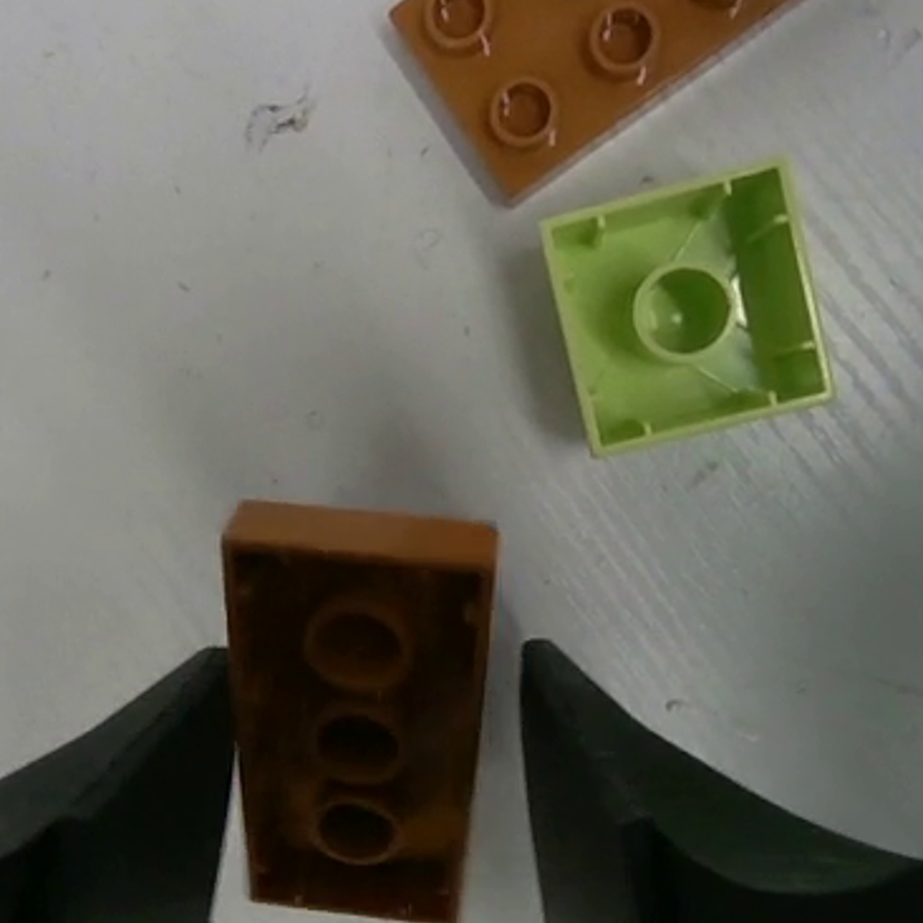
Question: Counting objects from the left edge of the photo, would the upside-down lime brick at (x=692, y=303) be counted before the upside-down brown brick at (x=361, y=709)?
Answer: no

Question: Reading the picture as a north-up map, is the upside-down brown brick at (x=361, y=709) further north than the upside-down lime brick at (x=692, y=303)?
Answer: no

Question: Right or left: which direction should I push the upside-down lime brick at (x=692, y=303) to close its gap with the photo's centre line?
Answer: left

